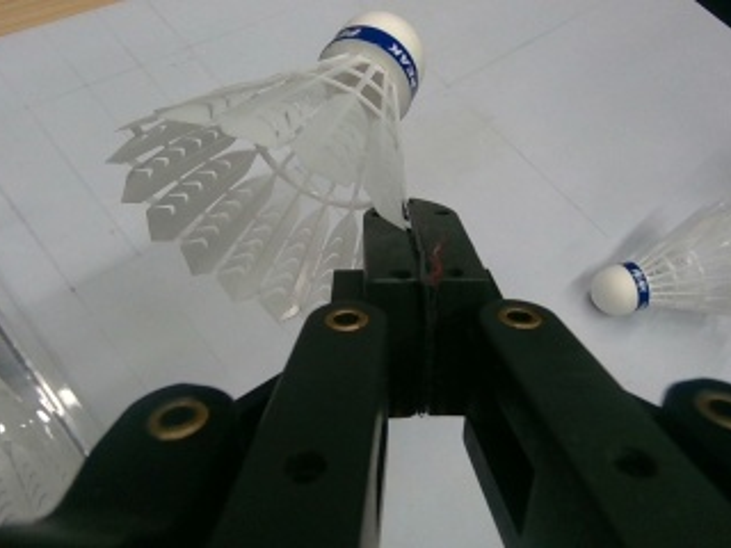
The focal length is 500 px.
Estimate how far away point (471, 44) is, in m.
0.342
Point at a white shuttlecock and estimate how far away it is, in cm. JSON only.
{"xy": [711, 270], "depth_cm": 24.0}
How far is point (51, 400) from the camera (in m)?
0.188
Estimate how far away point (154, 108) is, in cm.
26.0
